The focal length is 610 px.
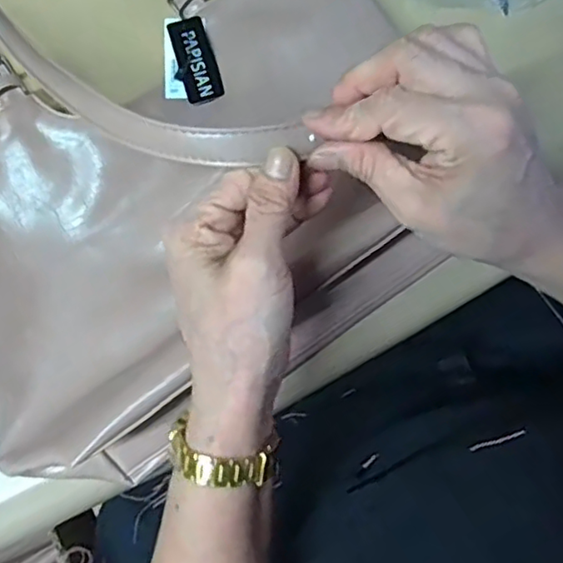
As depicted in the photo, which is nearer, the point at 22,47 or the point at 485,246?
the point at 485,246

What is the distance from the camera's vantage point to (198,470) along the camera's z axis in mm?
281

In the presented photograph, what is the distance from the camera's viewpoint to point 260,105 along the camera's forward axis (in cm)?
43.3

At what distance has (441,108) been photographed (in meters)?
0.242

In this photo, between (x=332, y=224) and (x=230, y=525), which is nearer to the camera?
(x=230, y=525)

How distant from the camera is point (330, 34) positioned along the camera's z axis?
1.413ft

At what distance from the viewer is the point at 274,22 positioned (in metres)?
0.443

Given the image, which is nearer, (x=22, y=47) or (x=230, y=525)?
(x=230, y=525)

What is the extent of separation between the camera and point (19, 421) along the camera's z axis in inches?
15.51

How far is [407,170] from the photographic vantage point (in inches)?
10.77

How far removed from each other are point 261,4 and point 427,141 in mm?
264

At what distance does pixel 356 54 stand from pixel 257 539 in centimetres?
31.6

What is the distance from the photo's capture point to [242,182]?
0.924ft

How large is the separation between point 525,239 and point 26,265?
1.060ft

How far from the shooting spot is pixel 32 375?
1.330ft

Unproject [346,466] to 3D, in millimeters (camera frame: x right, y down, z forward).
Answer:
(36, 103, 376)

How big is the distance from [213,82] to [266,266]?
237 millimetres

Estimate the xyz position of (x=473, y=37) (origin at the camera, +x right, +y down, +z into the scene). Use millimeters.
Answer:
(92, -119, 279)

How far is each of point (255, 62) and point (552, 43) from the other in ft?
0.801

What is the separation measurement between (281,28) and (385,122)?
23.1 centimetres

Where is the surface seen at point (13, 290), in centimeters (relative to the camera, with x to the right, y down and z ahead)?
(-18.6, 0.3, 41.7)
